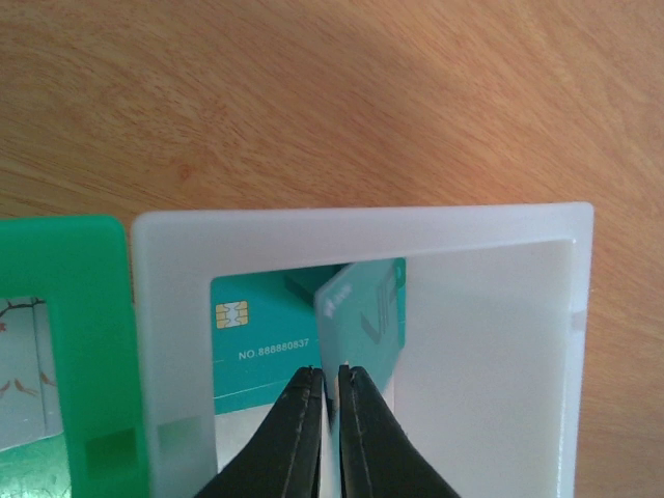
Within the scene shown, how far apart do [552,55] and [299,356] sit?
0.212 meters

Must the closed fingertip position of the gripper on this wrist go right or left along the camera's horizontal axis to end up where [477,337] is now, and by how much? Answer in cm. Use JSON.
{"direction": "right", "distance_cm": 5.2}

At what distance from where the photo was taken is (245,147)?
0.473 feet

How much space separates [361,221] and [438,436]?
127mm

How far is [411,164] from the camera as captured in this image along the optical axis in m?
0.182

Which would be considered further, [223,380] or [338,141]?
[338,141]

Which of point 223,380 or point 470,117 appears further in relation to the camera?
point 470,117

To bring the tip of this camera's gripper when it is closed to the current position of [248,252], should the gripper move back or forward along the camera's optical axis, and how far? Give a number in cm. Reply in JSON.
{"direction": "back", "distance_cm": 3.0}

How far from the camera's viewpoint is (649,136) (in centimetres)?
28.5

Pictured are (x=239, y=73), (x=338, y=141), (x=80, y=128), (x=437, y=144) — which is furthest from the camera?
(x=437, y=144)

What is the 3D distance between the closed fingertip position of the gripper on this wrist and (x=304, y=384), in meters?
0.015

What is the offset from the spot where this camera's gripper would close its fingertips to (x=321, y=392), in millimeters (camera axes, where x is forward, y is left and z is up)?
(-12, 2, 4)

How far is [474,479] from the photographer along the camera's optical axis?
15.0 centimetres

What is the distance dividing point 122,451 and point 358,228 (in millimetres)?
52

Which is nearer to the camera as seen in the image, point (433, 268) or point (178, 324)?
point (178, 324)

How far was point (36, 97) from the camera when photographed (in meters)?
0.113

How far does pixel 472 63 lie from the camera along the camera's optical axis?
194mm

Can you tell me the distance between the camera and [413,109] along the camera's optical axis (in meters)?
0.179

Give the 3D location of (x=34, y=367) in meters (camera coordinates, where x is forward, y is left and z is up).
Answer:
(0.110, 0.081, -0.033)

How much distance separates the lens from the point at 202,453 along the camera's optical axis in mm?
65

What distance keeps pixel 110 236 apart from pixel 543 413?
0.424 ft

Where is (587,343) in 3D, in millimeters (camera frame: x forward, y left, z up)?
(272, -175, -66)

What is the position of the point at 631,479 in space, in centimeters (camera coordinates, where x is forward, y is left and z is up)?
(32.5, -24.3, -18.8)

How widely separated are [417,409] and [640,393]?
25.8 cm

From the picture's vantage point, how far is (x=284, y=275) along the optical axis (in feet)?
0.474

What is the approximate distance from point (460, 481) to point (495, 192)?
0.448 ft

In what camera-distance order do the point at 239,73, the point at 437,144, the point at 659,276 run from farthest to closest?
the point at 659,276, the point at 437,144, the point at 239,73
